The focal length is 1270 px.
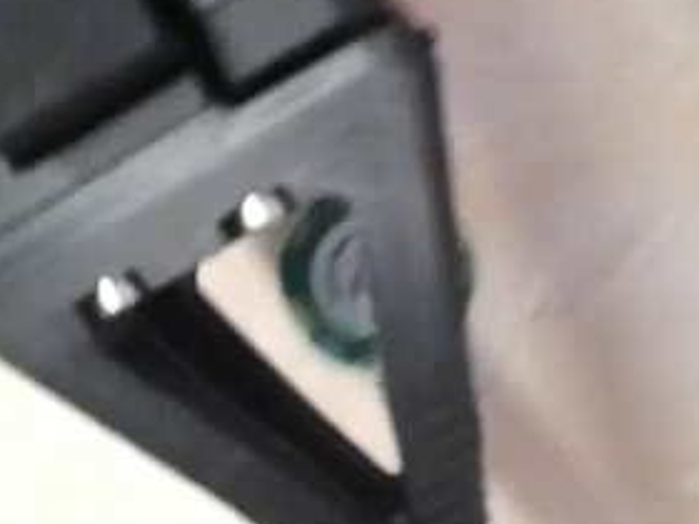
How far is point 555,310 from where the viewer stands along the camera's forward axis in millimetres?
257

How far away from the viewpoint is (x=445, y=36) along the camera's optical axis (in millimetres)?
270

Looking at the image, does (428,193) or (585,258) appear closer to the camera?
(428,193)

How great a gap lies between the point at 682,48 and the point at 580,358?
0.071m

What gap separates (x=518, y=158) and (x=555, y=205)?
0.013 metres

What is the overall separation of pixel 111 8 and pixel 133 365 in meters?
0.050

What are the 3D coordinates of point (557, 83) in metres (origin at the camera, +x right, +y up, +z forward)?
(0.044, 0.038, 0.267)

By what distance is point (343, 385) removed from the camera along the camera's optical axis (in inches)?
10.04

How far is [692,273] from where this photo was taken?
25.8 centimetres

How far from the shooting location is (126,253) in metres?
0.151

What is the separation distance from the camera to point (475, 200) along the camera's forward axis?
26.2 centimetres

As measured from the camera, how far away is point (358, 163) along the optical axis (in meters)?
0.147

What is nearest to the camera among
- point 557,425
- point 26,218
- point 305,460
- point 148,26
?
point 148,26

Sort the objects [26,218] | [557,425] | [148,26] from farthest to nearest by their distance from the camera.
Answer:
[557,425]
[26,218]
[148,26]

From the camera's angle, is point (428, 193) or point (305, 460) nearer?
point (428, 193)

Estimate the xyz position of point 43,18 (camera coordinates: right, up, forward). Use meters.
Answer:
(-0.032, 0.025, 0.128)

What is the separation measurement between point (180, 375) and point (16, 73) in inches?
2.03

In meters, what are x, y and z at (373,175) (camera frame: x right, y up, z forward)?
(0.003, 0.010, 0.148)

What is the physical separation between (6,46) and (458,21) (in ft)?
0.513

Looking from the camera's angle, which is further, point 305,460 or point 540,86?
point 540,86

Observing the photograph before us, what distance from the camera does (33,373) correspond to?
15.7cm

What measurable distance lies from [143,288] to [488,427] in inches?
4.53

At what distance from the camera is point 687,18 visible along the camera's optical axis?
0.883 feet
